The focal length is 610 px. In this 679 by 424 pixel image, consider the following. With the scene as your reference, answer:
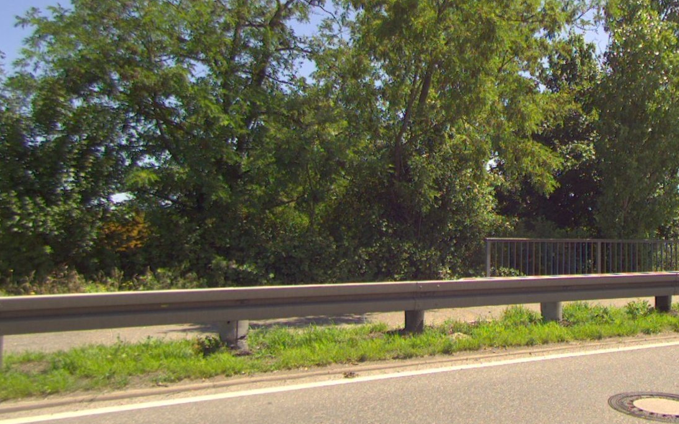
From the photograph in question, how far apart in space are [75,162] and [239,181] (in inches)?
97.6

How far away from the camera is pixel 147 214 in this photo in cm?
1020

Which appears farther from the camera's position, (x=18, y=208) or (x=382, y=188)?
(x=382, y=188)

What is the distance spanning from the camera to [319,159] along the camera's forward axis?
10.3 meters

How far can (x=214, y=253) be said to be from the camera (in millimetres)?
9609

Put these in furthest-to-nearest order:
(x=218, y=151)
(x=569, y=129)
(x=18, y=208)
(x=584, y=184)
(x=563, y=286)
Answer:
(x=569, y=129) → (x=584, y=184) → (x=218, y=151) → (x=18, y=208) → (x=563, y=286)

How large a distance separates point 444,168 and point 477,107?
6.39ft

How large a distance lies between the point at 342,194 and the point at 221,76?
2960 millimetres

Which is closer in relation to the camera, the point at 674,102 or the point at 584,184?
the point at 674,102

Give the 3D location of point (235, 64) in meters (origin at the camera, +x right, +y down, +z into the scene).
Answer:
(-1.85, -2.58, 11.67)

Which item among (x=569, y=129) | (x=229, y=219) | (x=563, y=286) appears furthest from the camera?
(x=569, y=129)

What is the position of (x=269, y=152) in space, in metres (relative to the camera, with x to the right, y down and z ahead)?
(-1.08, -0.92, 10.10)

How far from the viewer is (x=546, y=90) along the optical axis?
658 inches

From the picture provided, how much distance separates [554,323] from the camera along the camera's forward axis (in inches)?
282

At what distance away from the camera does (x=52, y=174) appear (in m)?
9.42

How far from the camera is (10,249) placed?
9357 millimetres

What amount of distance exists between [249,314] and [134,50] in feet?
21.4

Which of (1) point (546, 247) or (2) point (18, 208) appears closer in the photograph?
(2) point (18, 208)

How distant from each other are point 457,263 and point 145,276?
5.49m

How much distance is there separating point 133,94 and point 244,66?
2.33 metres

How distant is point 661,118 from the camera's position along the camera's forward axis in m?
11.4

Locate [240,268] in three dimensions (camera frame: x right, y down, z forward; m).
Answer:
(-1.50, 0.86, 9.96)

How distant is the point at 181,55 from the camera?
38.3ft
